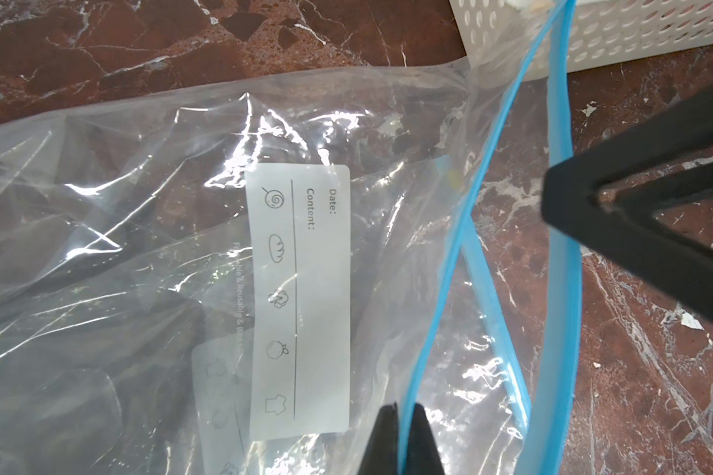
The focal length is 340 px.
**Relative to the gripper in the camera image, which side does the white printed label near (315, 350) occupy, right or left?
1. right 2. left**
2

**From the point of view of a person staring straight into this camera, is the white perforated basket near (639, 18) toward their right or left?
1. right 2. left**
2

